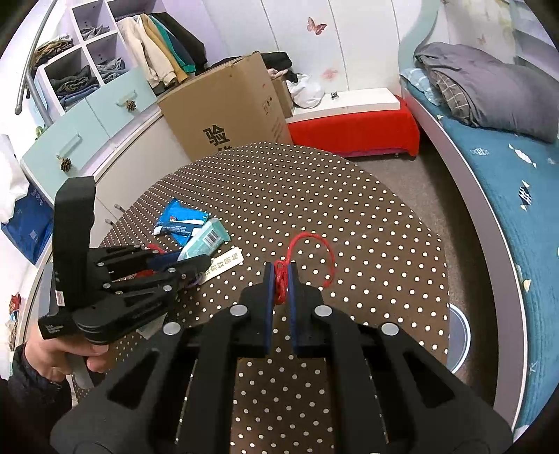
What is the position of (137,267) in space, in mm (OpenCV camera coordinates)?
(-144, 52, 179)

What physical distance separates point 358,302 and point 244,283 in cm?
10.4

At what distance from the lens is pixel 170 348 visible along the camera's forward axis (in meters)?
0.053

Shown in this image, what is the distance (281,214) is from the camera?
0.234 metres

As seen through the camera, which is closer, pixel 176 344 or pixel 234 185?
pixel 176 344

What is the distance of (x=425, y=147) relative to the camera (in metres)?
1.204

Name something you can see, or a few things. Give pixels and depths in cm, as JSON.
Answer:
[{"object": "tag", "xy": [224, 263], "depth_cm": 21.4}]

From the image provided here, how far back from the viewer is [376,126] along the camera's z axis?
1.060m

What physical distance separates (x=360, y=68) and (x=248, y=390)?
5.159 feet

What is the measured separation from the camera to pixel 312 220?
216 mm

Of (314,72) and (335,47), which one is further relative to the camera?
(314,72)

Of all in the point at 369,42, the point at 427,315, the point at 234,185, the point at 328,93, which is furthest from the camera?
the point at 328,93

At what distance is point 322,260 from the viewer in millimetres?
183

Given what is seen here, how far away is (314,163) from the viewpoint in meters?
0.275

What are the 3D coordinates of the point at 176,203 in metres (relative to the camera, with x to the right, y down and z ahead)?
(-0.152, -0.018, 0.290)

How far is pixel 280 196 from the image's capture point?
25.3 cm

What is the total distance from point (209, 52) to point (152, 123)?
73.1cm

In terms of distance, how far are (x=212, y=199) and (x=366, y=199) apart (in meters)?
0.205
